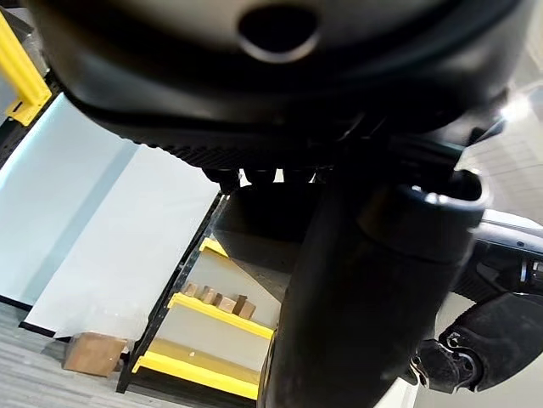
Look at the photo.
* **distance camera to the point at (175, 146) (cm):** 7.1
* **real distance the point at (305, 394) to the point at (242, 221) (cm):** 6.8
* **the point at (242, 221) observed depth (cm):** 10.8
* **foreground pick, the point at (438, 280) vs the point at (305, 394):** point at (438, 280)
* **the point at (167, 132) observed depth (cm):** 6.5
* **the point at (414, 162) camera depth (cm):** 6.1
